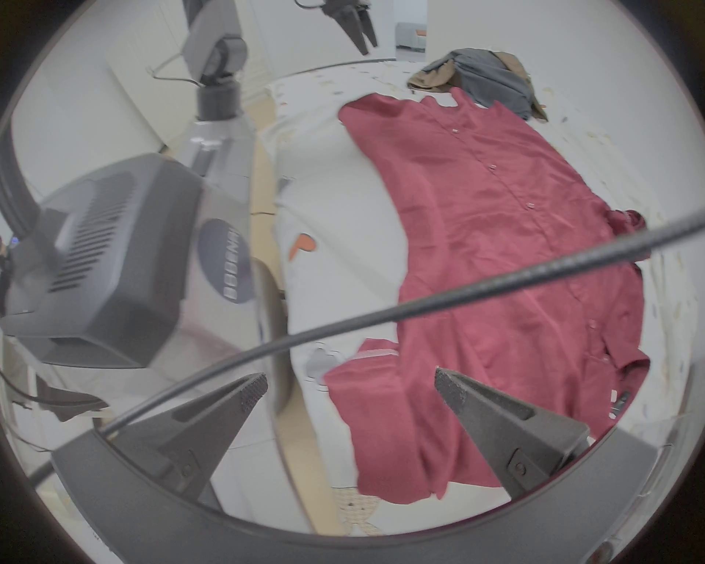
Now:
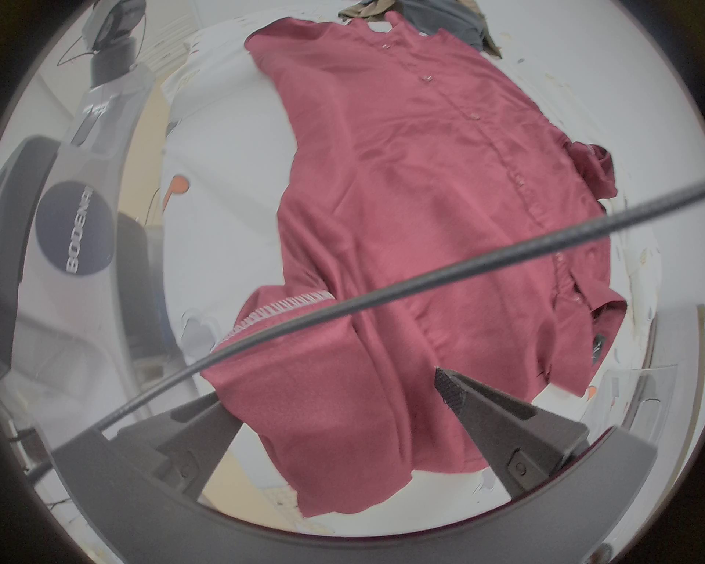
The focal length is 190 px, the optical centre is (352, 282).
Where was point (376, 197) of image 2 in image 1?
[462, 282]
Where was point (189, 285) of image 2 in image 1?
[317, 324]
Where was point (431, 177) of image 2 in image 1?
[498, 267]
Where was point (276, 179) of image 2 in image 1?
[391, 258]
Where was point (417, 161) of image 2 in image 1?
[489, 253]
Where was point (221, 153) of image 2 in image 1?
[343, 225]
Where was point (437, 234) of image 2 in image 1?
[500, 311]
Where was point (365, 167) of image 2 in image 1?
[454, 257]
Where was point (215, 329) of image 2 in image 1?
[338, 360]
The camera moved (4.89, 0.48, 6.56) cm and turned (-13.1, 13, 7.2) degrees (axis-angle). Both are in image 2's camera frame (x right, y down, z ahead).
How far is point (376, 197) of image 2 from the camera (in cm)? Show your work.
In image 1: (462, 282)
Lens distortion: too large to triangulate
Depth ≈ 12.2 cm
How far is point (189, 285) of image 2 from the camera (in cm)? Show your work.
In image 1: (317, 324)
Lens distortion: too large to triangulate
Depth ≈ 11.6 cm
